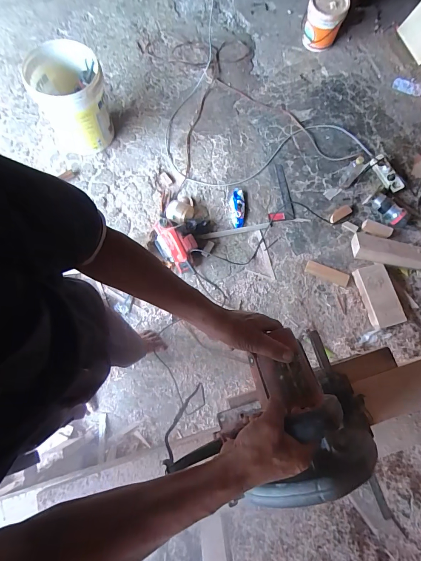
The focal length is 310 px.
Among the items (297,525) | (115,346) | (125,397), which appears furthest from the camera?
(125,397)

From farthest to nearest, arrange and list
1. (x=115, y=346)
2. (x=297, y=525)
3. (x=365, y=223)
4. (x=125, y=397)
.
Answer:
1. (x=365, y=223)
2. (x=125, y=397)
3. (x=297, y=525)
4. (x=115, y=346)

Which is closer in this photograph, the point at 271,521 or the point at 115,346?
the point at 115,346

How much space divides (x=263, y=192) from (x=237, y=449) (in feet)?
4.249

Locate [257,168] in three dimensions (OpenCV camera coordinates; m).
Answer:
(0.229, -0.547, 1.503)

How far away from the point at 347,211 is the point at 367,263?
0.859 ft

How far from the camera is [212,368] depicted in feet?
4.231

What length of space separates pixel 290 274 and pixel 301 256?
0.103 m

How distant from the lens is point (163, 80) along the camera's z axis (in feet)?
5.250

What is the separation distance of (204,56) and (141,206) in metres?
0.892

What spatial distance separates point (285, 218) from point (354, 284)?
428 millimetres

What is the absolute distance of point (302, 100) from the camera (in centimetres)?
159.8

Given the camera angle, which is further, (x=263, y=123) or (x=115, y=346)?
(x=263, y=123)

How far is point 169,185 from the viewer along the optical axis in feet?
4.952

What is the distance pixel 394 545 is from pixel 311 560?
0.244 meters

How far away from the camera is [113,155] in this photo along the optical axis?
1513 millimetres

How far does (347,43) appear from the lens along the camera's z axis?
1708mm

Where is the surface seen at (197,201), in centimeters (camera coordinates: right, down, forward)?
(-6.2, -38.0, 147.6)

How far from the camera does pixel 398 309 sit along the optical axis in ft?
4.237

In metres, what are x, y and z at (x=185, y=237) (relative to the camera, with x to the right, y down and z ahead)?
(-0.111, -0.190, 1.358)

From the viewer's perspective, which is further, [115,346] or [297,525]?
[297,525]

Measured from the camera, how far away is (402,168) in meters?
1.516

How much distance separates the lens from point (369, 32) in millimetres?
1789
